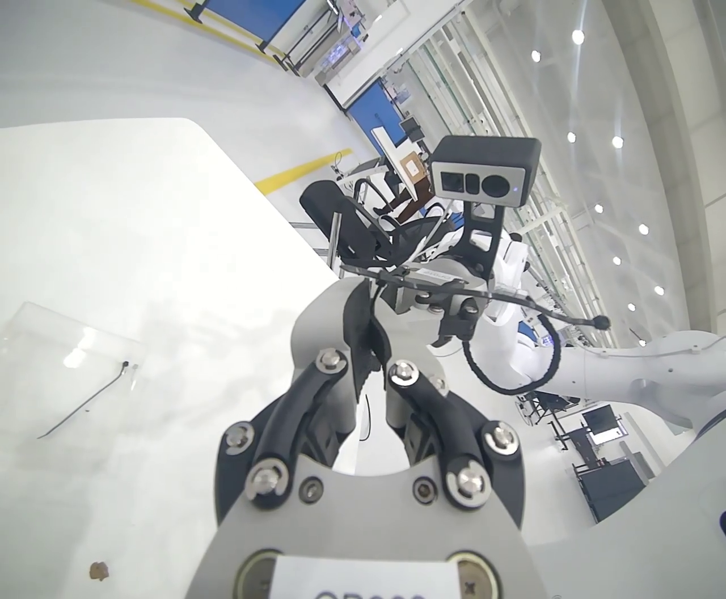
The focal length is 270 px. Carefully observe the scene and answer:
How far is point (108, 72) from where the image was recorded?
1191mm

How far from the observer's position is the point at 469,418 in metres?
0.077

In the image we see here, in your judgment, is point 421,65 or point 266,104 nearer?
point 266,104

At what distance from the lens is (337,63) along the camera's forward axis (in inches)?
174.91

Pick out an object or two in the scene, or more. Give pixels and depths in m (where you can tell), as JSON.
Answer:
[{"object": "thin black zip tie", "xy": [499, 298]}, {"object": "small brown crumb", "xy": [100, 570], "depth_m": 0.165}, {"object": "clear plastic sheet", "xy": [46, 340]}]

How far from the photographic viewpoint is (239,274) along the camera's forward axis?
418 millimetres

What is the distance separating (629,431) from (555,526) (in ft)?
9.817

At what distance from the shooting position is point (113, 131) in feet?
1.133

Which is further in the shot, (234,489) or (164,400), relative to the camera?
(164,400)

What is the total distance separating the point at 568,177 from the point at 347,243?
6.065 m

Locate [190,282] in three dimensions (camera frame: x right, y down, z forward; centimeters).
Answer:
(-23.1, -2.3, 34.4)

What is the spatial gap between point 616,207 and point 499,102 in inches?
114.62

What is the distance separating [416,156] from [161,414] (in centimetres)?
252.9

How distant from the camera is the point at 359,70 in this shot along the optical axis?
4.552 metres

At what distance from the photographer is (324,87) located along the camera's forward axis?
4916 millimetres

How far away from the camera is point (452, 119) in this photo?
5.351 m

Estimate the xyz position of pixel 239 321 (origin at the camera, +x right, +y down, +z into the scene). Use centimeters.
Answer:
(-18.2, 3.1, 37.5)

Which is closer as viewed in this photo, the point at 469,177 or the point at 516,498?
the point at 516,498
